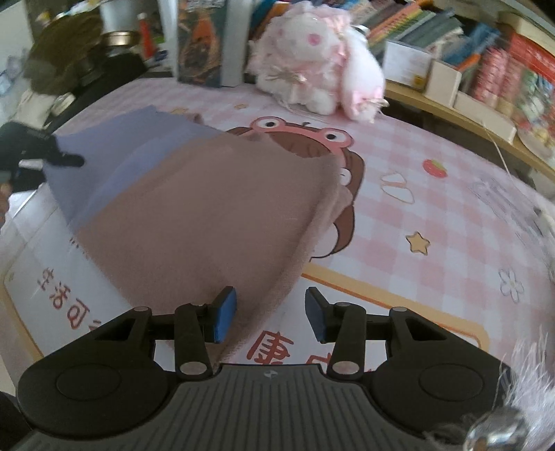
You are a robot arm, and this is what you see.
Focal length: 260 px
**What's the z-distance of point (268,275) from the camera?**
17 centimeters

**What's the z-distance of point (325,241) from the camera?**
21 centimeters

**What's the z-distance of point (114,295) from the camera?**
18 centimeters

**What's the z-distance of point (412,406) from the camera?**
4 centimeters

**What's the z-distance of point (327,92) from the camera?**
33 centimeters

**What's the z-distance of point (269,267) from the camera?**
18 centimeters

